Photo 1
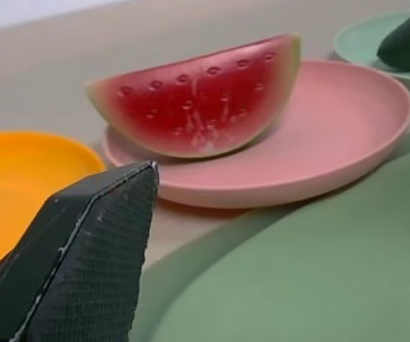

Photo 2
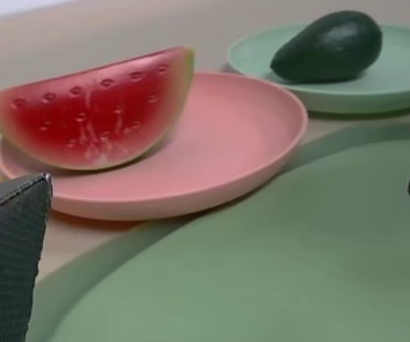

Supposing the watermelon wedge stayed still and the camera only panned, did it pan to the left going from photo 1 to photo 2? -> no
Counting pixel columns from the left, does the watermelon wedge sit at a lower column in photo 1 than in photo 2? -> no
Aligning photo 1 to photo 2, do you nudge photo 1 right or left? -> left
